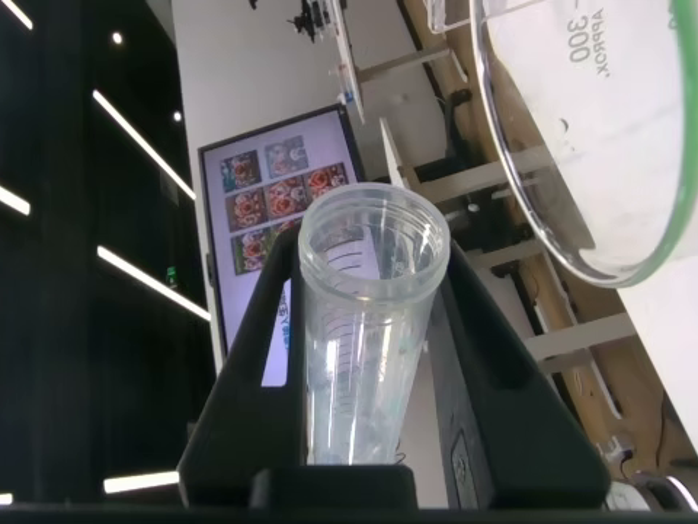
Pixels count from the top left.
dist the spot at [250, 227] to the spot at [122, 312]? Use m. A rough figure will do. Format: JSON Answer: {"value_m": 2.48}
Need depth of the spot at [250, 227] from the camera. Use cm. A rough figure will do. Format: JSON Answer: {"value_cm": 318}
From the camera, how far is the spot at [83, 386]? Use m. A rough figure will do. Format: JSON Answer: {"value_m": 4.28}
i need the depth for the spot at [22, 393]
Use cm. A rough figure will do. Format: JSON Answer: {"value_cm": 384}
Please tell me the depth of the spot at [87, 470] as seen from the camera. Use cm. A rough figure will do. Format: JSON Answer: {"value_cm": 414}
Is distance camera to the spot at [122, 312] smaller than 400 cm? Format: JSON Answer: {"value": false}
